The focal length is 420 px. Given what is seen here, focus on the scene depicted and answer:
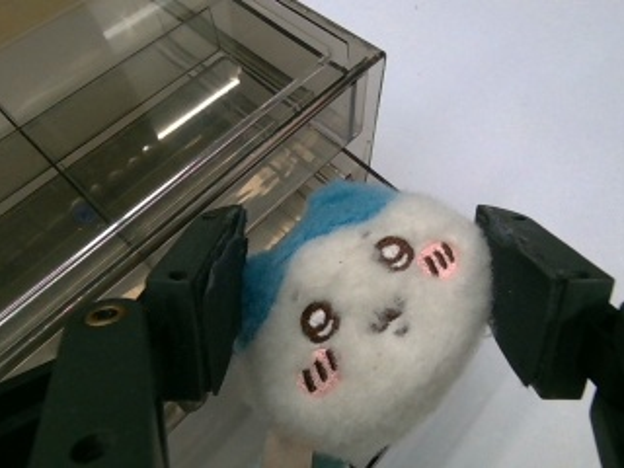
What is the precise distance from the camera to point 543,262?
2.86 inches

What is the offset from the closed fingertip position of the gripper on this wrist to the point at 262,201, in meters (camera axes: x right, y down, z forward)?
(-0.029, -0.017, 0.007)

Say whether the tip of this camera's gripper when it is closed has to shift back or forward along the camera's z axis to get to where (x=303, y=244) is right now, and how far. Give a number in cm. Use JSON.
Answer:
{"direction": "back", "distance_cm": 3.0}

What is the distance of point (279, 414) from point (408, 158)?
174mm

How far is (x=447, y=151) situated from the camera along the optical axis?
224 millimetres

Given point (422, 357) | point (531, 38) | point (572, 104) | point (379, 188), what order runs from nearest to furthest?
point (422, 357) < point (379, 188) < point (572, 104) < point (531, 38)

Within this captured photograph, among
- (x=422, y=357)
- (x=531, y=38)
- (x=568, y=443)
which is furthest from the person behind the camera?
(x=531, y=38)

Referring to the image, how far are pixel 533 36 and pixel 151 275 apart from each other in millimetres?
285

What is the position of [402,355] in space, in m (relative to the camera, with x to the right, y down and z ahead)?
(0.016, 0.021, 0.072)

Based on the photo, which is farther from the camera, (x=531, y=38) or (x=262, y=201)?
(x=531, y=38)

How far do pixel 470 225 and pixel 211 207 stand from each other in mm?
55

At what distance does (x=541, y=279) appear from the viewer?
71mm

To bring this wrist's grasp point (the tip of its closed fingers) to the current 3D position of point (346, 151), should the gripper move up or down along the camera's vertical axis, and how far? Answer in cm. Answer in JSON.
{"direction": "up", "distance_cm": 3.4}

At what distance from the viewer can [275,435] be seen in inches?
3.04

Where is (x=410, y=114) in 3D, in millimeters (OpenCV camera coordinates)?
(56, -68, 236)

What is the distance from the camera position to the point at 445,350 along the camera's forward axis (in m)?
0.073

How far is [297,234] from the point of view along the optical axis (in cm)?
8.7

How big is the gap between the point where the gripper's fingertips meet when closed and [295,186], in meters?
0.033

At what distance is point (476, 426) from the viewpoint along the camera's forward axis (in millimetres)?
166

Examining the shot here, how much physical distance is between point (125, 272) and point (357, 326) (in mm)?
52

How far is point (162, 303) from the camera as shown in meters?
0.071

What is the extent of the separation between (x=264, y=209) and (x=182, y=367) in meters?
0.059

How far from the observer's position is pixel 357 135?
0.449 feet

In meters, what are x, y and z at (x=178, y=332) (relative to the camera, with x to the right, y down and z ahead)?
(-0.022, 0.016, 0.072)

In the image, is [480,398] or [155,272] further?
[480,398]

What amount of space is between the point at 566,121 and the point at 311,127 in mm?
190

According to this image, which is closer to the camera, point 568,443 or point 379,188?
point 379,188
